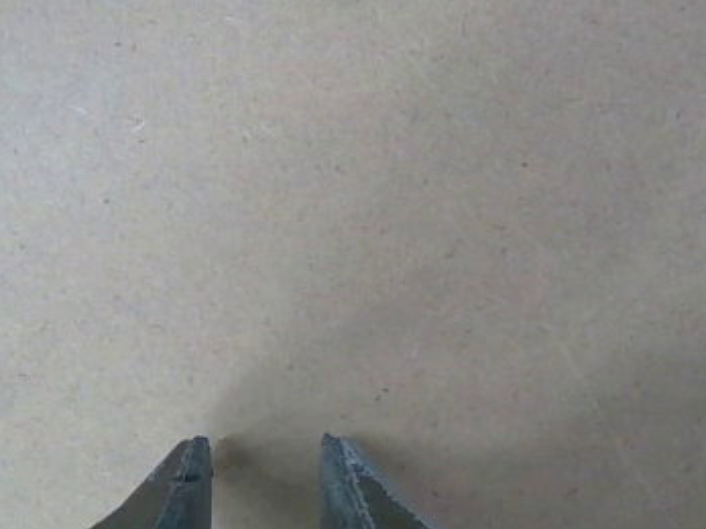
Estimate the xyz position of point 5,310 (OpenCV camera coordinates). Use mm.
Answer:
(-63, 8, 153)

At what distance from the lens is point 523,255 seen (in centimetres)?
14.8

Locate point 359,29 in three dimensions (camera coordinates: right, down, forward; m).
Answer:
(0.001, -0.038, 0.149)

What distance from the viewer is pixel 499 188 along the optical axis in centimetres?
14.8

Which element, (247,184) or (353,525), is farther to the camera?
(247,184)

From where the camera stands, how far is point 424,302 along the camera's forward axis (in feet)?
0.489

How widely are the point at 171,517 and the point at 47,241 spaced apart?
70mm

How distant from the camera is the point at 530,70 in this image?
0.485 feet

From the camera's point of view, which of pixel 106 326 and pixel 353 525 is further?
pixel 106 326

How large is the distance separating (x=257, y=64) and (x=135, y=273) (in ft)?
0.135

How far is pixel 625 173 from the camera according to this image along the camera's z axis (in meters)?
0.147

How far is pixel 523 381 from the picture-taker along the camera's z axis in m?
0.148

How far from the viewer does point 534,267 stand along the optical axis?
0.148m

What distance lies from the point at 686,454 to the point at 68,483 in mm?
106

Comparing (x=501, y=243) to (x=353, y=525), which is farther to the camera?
(x=501, y=243)

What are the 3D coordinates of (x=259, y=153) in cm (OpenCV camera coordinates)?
(-1.6, -1.9, 15.0)

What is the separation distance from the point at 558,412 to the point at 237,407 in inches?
2.13

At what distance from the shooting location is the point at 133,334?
0.152 m

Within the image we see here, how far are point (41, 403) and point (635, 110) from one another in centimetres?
11.2

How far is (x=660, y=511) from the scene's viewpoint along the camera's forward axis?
147 mm

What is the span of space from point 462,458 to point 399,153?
0.052 m
